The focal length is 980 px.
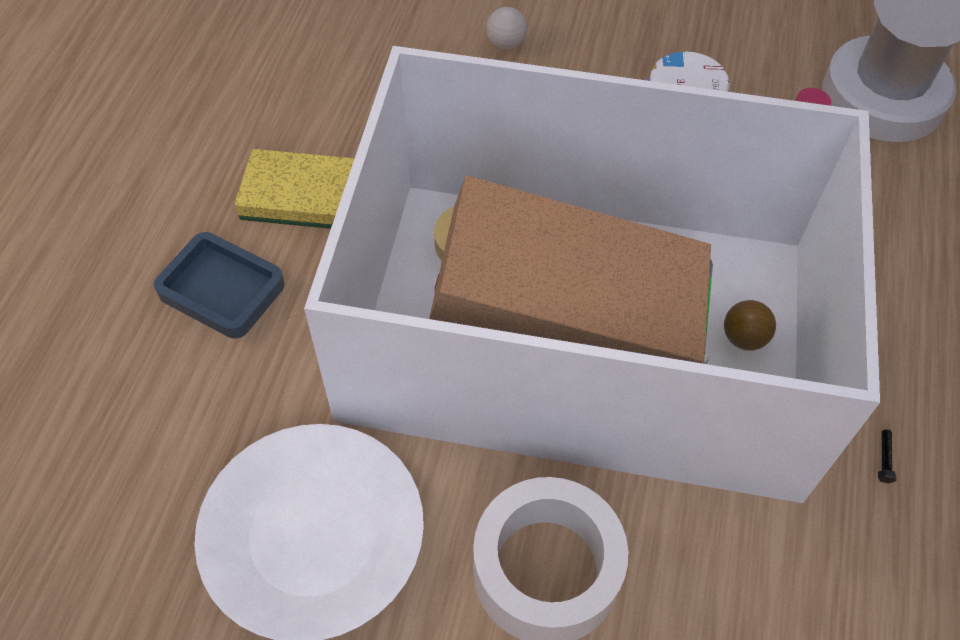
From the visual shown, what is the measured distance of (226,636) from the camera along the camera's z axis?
70.7cm

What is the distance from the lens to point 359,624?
693mm

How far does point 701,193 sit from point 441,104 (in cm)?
24.2

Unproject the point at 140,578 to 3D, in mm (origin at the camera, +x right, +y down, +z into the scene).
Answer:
(-254, 193, 729)

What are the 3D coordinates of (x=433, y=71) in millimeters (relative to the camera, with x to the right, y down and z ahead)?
(-38, -204, 800)

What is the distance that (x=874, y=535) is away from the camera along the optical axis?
753mm

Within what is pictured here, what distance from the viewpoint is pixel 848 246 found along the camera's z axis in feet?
2.386

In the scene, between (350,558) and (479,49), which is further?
(479,49)

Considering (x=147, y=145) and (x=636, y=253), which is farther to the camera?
(x=147, y=145)

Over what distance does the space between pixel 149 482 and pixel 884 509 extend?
578 mm

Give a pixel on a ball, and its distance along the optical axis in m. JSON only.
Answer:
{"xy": [750, 325], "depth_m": 0.805}

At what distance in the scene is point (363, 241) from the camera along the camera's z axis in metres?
0.769

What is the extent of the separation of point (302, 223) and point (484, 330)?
0.320m

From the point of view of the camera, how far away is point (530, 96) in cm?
80.3

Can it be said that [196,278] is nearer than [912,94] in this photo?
Yes

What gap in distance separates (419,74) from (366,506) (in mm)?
353

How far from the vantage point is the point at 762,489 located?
759mm

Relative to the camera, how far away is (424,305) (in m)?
0.859
